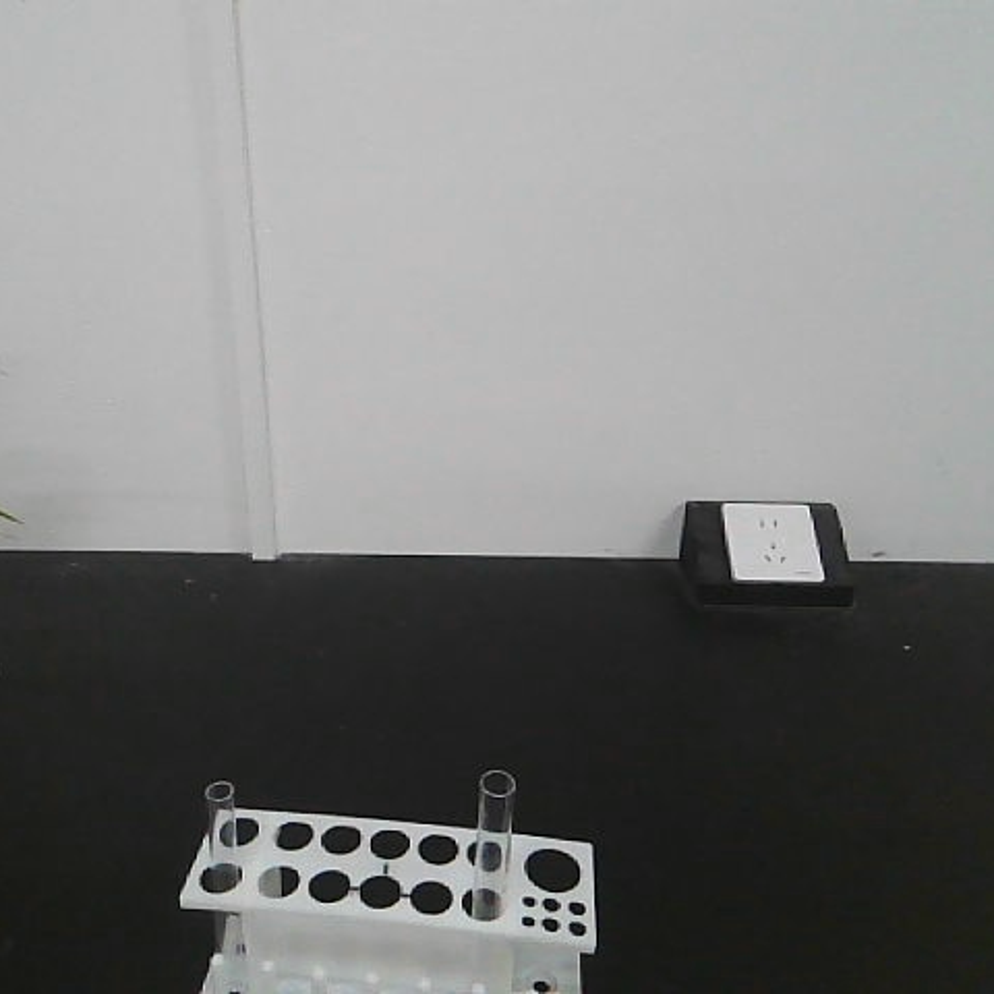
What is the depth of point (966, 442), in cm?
100.1
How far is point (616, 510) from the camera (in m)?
1.041
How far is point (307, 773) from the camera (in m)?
0.769
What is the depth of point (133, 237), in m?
0.944
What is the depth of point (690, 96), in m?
0.881
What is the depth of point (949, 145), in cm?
89.3
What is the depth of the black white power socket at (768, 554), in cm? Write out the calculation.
Edges: (768, 502), (768, 607)
True size ≈ 10.8 cm
Size in pixels = 607 − 502 = 105 px
Focal length ≈ 1020 px
Distance = focal length × true size ÷ size in pixels = 1020 × 10.8 ÷ 105 = 104.9 cm
